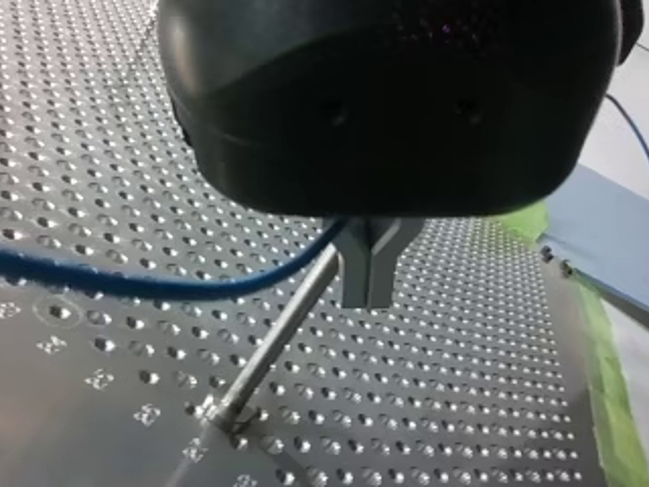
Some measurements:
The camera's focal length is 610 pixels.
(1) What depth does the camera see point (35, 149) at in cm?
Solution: 30.7
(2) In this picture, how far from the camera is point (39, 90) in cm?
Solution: 36.5
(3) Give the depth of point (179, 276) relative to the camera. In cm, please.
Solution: 28.3
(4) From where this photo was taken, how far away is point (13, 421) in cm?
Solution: 17.6
